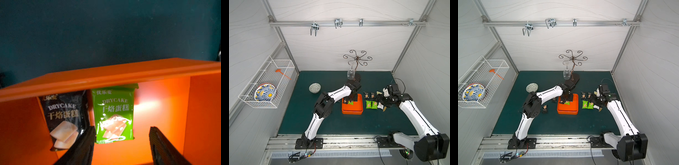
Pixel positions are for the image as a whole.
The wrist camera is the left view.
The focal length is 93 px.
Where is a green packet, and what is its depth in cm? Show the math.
Pixel: (114, 114)
Opposite edges: (94, 115), (133, 112)
Apparent size = √((133 − 94)² + (115 − 112)²) = 39 px
Real size ≈ 4.2 cm
Distance = focal length × real size ÷ apparent size = 93 × 4.2 ÷ 39 = 10.0 cm
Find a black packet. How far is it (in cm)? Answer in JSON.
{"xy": [64, 121], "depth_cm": 9.6}
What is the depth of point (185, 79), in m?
0.111
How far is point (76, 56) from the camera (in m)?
0.096
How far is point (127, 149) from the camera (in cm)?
13.1
